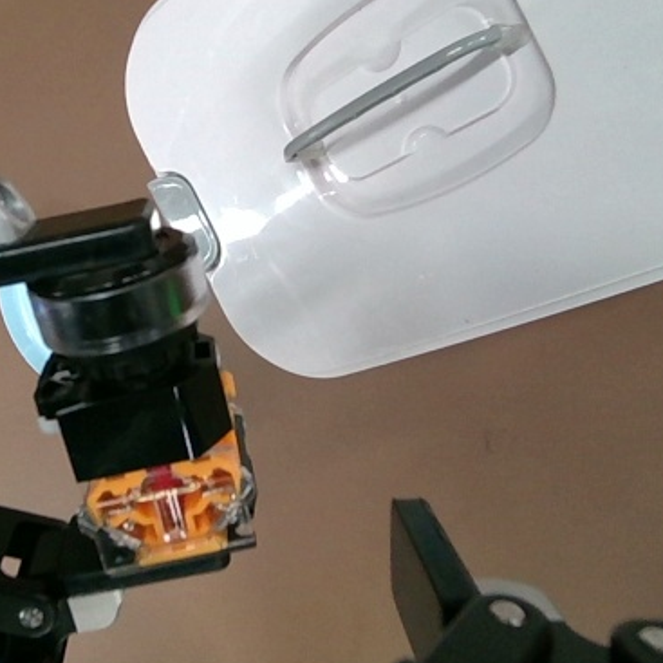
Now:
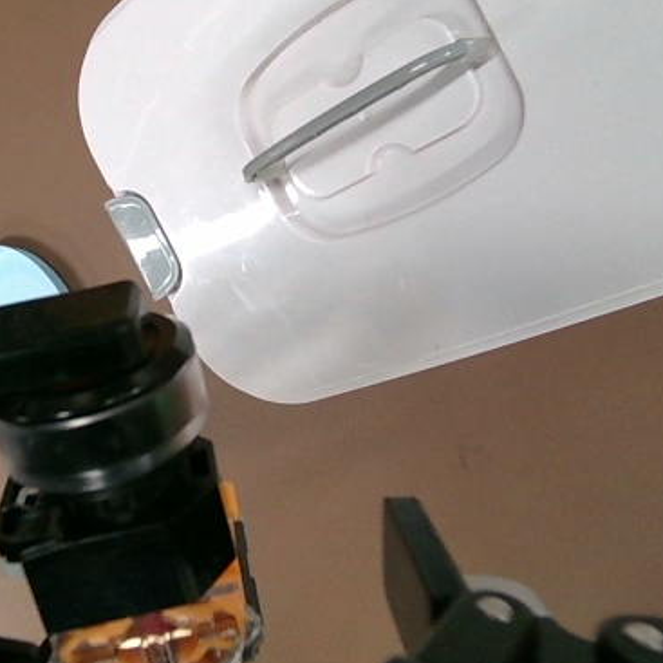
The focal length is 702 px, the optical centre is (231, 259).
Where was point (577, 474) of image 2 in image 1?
[599, 458]
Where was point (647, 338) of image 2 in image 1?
out of view
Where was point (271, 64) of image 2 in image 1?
[312, 50]
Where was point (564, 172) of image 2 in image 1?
[592, 153]
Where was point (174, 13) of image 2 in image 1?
[219, 1]
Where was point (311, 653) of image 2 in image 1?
[332, 632]
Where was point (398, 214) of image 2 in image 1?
[430, 193]
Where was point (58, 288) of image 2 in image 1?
hidden
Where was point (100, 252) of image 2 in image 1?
hidden
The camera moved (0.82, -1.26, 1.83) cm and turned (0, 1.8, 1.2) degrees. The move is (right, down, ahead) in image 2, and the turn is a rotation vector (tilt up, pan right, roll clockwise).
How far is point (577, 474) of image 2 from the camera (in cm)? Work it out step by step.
Same point in image 1: (599, 458)
Lens distortion: small
Corrected for the turn = (599, 458) rotated by (0, -1.8, -1.2) degrees = (575, 447)
Parallax in y = 447 - 474 = -27 px
Pixels from centre = 447 - 259 = 188 px
Depth = (focal length × move down - pixels from centre × move ahead) / parallax = (702 × (-1.26) - 188 × 1.83) / (-27) = (-884.52 - 344.04) / (-27) = -1228.56 / (-27) = 45.5 cm
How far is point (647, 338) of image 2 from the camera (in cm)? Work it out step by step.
Same point in image 1: out of view, so can't triangulate
Depth by eye ≈ 41.8 cm
